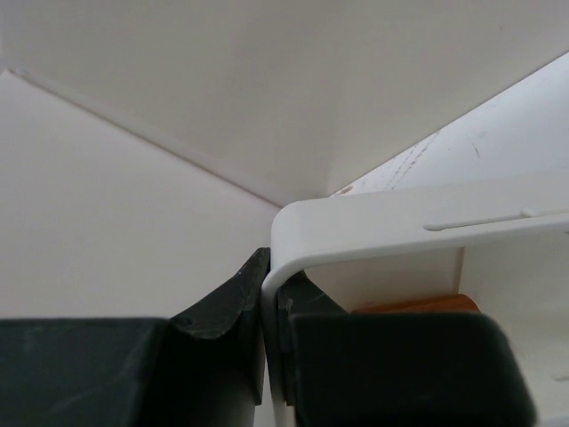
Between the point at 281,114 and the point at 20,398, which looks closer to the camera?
the point at 20,398

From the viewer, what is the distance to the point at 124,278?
1.666ft

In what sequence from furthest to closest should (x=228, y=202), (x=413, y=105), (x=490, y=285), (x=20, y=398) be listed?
(x=228, y=202) → (x=413, y=105) → (x=490, y=285) → (x=20, y=398)

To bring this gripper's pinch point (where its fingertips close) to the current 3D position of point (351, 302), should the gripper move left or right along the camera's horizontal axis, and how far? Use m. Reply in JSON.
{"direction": "right", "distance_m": 0.039}

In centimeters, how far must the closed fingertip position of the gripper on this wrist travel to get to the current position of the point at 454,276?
9.9

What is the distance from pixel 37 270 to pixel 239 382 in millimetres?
496

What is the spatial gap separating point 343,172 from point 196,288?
0.313 metres

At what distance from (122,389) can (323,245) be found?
0.083 meters

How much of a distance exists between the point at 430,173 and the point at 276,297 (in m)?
0.421

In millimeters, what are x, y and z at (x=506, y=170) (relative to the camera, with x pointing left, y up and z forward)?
(-234, 51, 367)

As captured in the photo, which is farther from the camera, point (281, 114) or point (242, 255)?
point (242, 255)

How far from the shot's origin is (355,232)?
11.5cm

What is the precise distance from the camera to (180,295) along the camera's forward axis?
0.549 metres

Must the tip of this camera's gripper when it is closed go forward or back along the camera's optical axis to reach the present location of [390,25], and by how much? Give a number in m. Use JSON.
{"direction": "forward", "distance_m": 0.212}

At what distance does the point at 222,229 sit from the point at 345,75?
1.127 feet

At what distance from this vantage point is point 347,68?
0.416 m

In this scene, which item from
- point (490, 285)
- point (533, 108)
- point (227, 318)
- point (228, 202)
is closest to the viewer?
point (227, 318)

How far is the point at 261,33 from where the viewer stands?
15.48 inches

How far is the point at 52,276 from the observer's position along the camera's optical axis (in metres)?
0.455

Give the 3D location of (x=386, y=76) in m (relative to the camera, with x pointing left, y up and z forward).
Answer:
(-0.120, 0.170, 0.417)

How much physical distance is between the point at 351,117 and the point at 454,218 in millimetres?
394

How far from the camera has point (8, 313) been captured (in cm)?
41.6

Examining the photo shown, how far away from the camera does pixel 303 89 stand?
454 millimetres

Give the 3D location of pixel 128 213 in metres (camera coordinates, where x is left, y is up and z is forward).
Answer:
(0.249, 0.009, 0.543)

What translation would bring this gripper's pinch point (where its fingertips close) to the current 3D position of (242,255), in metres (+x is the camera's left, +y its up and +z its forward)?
(0.077, -0.052, 0.493)

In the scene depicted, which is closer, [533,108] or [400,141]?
[533,108]

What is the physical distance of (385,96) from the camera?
442 mm
